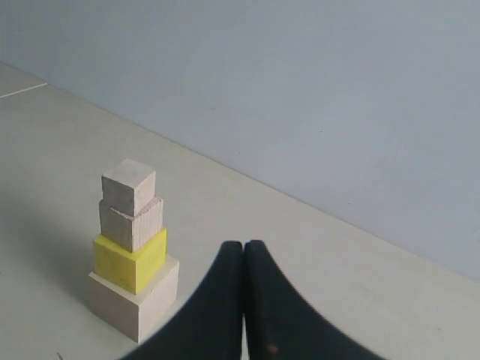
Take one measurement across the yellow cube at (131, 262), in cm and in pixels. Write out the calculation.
True size ≈ 8.2 cm
Endpoints: (95, 267), (164, 258)
Size in pixels = √((164 - 95)² + (267 - 258)²) = 70 px
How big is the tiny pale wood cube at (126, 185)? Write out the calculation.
True size ≈ 5.9 cm
Endpoints: (103, 173), (152, 198)
Size in pixels = √((152 - 103)² + (198 - 173)²) = 55 px
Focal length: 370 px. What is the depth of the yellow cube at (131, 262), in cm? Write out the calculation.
Distance = focal length × true size / size in pixels = 370 × 8.2 / 70 = 43.3 cm
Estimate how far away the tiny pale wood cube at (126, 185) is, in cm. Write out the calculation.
Distance = focal length × true size / size in pixels = 370 × 5.9 / 55 = 39.7 cm
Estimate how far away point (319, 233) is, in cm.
69.7
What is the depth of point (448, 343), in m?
0.542
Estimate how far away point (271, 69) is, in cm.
67.9
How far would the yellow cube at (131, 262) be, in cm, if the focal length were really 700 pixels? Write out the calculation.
Distance = focal length × true size / size in pixels = 700 × 8.2 / 70 = 82.0 cm
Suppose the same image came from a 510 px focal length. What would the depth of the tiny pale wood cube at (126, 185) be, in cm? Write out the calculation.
Distance = focal length × true size / size in pixels = 510 × 5.9 / 55 = 54.7 cm
